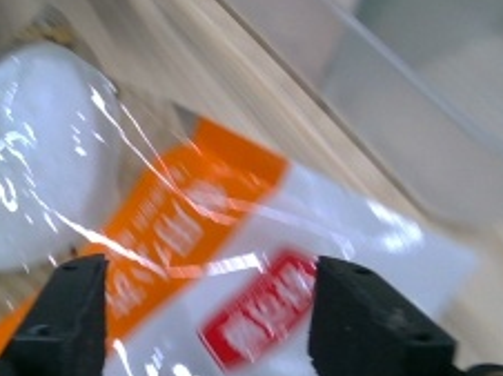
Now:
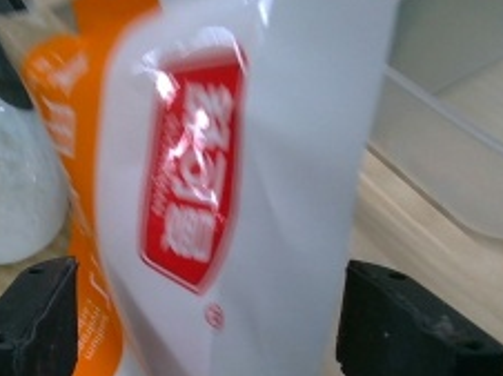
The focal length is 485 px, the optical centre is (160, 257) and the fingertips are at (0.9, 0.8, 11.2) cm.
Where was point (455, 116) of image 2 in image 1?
[434, 94]
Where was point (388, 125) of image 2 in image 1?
[356, 94]
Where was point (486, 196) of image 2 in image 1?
[451, 180]
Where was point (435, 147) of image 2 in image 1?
[407, 125]
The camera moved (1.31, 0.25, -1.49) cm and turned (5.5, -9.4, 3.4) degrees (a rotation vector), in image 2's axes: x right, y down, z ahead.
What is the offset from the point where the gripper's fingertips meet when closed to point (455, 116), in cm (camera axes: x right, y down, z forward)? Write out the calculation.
Same point in image 1: (434, 94)
Lens distortion: small
Without the rotation = (434, 94) rotated by (-5.5, 9.4, -3.4) degrees = (530, 110)
Shift in x = 530 − 455 = 75 px
Pixels from centre = 530 − 160 = 370 px
Depth = (focal length × move right − pixels from centre × move ahead) / shift = (485 × 1.31 − 370 × (-1.49)) / 75 = (635.35 − (-551.3)) / 75 = 1186.65 / 75 = 15.8 cm
Right of the camera = (x − centre x) × depth / focal length = (455 − 160) × 15.8 / 485 = 9.6 cm
Down from the camera = (y − centre y) × depth / focal length = (116 − 257) × 15.8 / 485 = -4.6 cm
Offset = (right, down, depth) − fingertips = (9.6, -4.6, 15.8) − (0.9, 0.8, 11.2) = (8.7, -5.4, 4.6) cm
If I closed now, would that point be between the fingertips? no
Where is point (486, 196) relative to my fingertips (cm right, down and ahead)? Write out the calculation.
Same point in image 1: (451, 180)
Lens distortion: small
Without the rotation = (451, 180) rotated by (-5.5, 9.4, -3.4) degrees = (563, 199)
Shift in x = 563 − 486 = 77 px
Pixels from centre = 563 − 160 = 403 px
Depth = (focal length × move right − pixels from centre × move ahead) / shift = (485 × 1.31 − 403 × (-1.49)) / 77 = (635.35 − (-600.47)) / 77 = 1235.82 / 77 = 16.0 cm
Right of the camera = (x − centre x) × depth / focal length = (486 − 160) × 16.0 / 485 = 10.8 cm
Down from the camera = (y − centre y) × depth / focal length = (196 − 257) × 16.0 / 485 = -2.0 cm
Offset = (right, down, depth) − fingertips = (10.8, -2.0, 16.0) − (0.9, 0.8, 11.2) = (9.9, -2.8, 4.8) cm
If I closed now, would that point be between the fingertips? no
